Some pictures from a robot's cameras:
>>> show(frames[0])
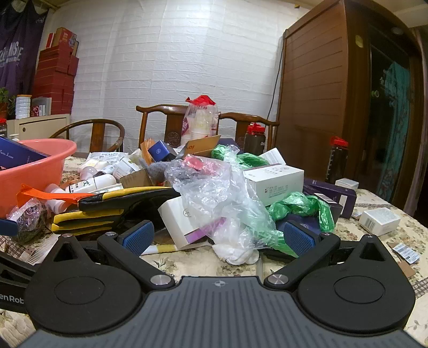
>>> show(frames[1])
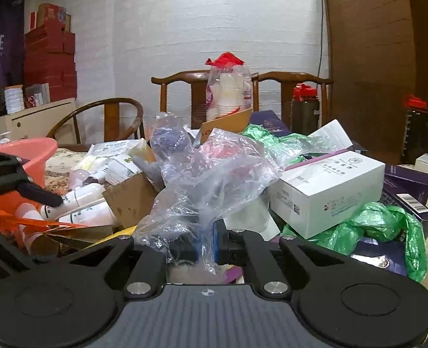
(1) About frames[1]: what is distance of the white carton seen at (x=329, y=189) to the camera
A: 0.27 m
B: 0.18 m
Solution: B
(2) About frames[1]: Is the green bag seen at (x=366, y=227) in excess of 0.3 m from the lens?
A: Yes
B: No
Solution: B
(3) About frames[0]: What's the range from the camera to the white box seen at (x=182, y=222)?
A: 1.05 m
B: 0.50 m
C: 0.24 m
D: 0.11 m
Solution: C
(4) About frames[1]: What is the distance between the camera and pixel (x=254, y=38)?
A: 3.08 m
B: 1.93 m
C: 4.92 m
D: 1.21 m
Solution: D
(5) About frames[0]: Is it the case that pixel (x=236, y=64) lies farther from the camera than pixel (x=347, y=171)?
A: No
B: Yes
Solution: B
